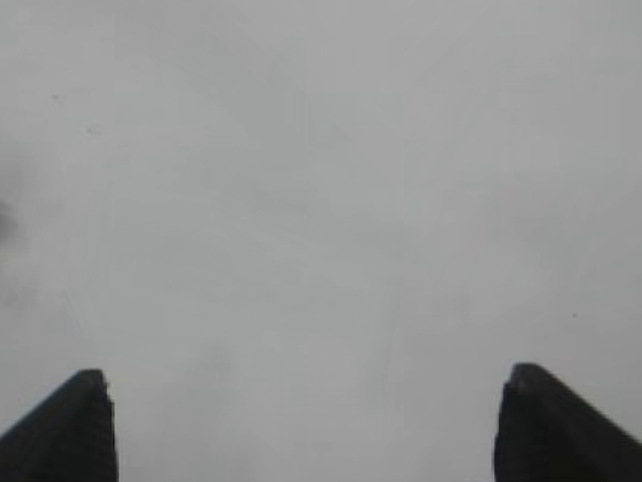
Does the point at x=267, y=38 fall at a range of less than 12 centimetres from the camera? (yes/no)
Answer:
No.
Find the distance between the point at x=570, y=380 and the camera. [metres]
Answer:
About 0.33 metres.
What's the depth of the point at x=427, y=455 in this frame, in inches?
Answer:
About 13 inches.
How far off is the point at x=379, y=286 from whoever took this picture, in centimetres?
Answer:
About 31 centimetres.
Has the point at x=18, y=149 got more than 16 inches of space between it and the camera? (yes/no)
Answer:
No.
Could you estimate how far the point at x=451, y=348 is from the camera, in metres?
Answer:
About 0.32 metres.
